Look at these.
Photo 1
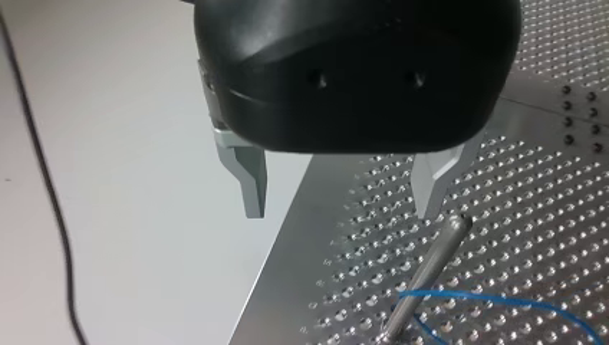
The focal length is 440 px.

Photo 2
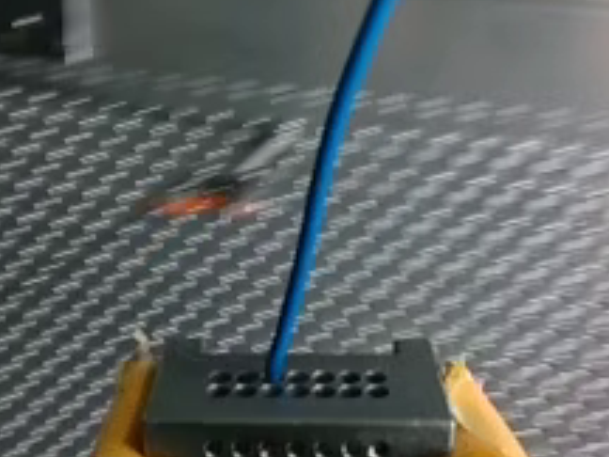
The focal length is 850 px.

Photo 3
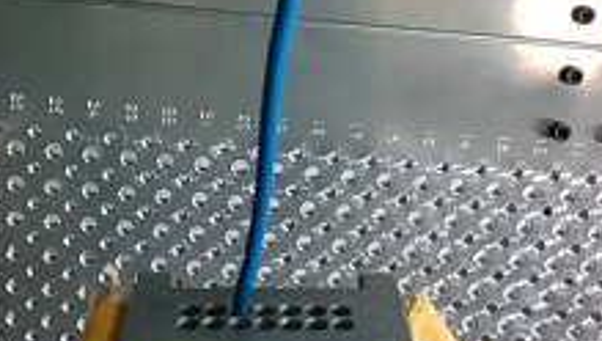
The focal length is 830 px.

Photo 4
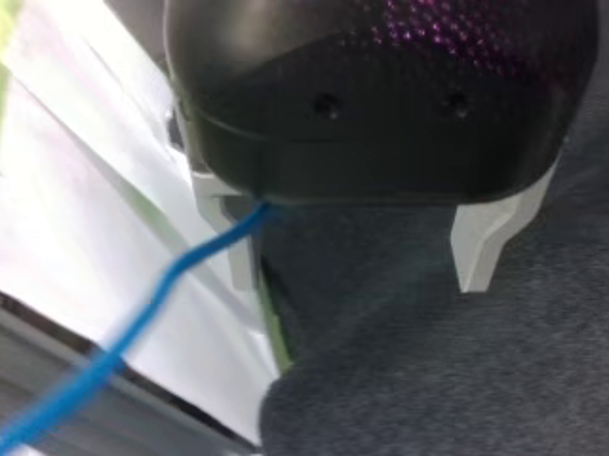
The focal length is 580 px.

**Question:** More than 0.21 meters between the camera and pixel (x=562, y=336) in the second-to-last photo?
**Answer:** yes

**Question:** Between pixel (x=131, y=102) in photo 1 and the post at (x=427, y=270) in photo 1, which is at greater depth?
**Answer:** pixel (x=131, y=102) in photo 1

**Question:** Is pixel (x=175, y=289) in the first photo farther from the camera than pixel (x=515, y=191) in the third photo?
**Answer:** no

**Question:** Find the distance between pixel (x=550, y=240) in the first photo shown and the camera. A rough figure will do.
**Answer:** 0.40 meters

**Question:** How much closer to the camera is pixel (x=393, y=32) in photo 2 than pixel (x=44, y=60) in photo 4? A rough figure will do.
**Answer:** 0.07 meters

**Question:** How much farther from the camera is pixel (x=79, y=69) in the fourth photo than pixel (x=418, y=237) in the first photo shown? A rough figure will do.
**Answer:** 0.19 meters

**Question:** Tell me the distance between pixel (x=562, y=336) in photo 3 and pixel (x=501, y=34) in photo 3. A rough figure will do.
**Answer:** 0.18 meters

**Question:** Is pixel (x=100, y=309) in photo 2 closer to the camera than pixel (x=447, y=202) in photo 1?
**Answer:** no

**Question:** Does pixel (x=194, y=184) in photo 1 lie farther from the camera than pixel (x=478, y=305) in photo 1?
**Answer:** yes

